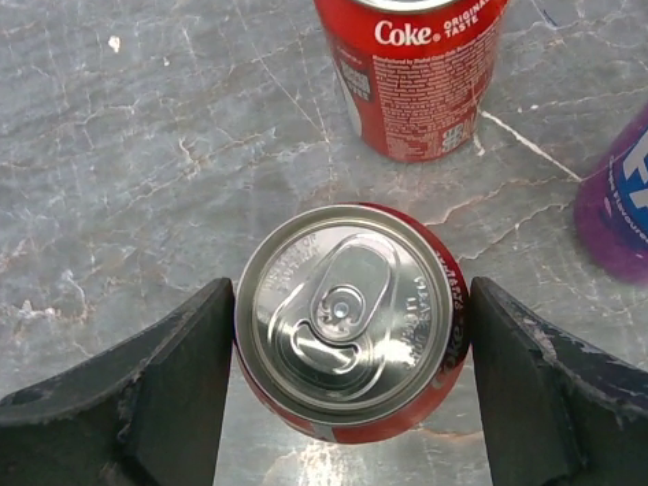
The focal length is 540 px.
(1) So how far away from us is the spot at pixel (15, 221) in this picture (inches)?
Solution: About 11.3 inches.
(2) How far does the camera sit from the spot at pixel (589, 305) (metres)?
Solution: About 0.227 metres.
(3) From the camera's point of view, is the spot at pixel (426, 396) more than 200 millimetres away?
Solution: Nope.
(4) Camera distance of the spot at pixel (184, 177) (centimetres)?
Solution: About 27.5 centimetres.
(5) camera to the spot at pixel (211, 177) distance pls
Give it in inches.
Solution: About 10.7 inches.
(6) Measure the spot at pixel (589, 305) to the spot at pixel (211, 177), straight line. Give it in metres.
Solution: About 0.188 metres.
